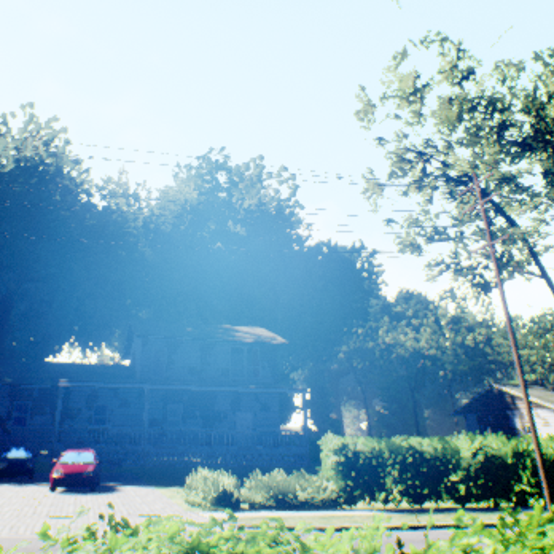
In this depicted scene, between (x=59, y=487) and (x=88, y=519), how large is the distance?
35.5 ft

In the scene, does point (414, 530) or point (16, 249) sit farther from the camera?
point (16, 249)

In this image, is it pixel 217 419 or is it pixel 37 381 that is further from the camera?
pixel 217 419

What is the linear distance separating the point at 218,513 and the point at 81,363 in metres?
25.9

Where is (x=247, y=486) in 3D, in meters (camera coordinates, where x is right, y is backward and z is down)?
(-1.15, -18.56, 6.93)

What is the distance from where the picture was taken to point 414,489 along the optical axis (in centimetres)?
2009

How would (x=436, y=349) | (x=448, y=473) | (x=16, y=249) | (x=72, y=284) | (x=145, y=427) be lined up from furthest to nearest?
(x=436, y=349) > (x=72, y=284) > (x=16, y=249) > (x=145, y=427) > (x=448, y=473)

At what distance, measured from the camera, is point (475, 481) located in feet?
69.4

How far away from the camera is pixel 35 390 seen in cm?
3344

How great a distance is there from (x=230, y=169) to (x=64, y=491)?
49118 millimetres

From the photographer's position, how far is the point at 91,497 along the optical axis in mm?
20977

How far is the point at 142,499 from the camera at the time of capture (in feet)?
68.7

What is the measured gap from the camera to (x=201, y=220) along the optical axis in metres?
64.5

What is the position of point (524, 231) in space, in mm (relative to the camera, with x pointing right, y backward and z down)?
(11088, -24741, -2284)

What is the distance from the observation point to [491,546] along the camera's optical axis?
244 cm

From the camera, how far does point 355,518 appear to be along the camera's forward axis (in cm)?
1670

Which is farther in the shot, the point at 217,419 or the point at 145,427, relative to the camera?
the point at 217,419

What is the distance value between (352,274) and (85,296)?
2896cm

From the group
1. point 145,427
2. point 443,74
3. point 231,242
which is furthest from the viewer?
point 231,242

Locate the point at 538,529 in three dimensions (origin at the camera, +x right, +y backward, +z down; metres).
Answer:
(1.31, -3.05, 1.26)

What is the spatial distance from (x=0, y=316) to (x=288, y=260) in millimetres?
32079

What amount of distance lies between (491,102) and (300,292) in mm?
42349

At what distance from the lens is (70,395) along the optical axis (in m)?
34.1
